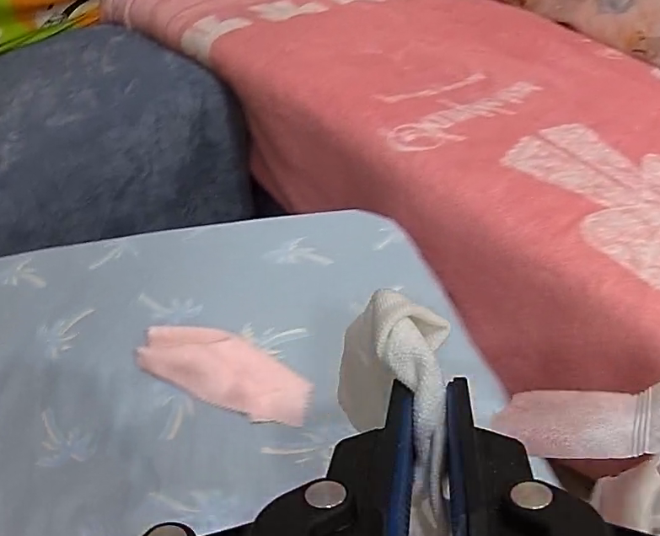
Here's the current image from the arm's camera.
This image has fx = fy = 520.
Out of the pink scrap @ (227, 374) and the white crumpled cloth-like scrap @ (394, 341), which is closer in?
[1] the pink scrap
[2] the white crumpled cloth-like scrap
2
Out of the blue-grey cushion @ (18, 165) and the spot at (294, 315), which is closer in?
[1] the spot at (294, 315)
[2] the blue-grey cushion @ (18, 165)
1
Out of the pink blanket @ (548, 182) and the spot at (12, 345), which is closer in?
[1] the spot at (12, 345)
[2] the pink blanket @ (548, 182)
1
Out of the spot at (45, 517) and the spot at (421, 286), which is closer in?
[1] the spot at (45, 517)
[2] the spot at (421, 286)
1
